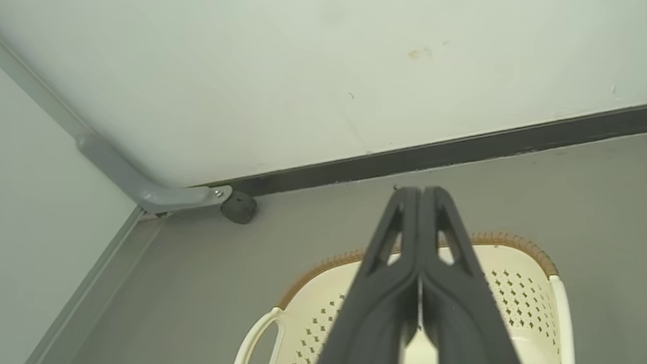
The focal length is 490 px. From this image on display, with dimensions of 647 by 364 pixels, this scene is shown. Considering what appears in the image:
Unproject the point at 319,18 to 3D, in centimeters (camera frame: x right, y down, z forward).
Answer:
(-0.5, -21.4, 66.8)

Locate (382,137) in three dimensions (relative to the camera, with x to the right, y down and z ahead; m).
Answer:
(0.092, -0.071, 0.784)

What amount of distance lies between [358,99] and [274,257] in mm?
293

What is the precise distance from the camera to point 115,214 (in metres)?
1.003

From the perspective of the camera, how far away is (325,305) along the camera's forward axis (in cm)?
55.9

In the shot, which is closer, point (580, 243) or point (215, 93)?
point (580, 243)

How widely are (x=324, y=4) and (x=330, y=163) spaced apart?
29.1 centimetres

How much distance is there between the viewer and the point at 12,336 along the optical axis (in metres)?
0.842

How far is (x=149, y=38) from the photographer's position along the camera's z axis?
79.4 centimetres

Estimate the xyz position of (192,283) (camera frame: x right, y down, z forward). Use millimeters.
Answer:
(-216, 172, 902)

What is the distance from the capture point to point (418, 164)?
2.593ft

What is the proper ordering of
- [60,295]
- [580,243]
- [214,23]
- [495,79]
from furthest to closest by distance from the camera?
1. [60,295]
2. [214,23]
3. [495,79]
4. [580,243]

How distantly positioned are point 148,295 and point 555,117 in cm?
74.5

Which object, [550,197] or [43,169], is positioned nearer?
[550,197]

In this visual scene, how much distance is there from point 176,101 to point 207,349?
395mm

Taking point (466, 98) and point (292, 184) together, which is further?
point (292, 184)

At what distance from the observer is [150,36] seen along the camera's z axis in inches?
31.09

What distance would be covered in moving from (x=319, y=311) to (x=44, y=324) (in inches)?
21.30

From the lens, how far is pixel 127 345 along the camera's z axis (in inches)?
34.52

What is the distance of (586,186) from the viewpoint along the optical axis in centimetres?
60.0

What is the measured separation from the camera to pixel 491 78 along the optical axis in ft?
2.095

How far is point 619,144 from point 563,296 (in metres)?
0.365

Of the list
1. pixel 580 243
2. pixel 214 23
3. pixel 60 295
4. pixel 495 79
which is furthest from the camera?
pixel 60 295
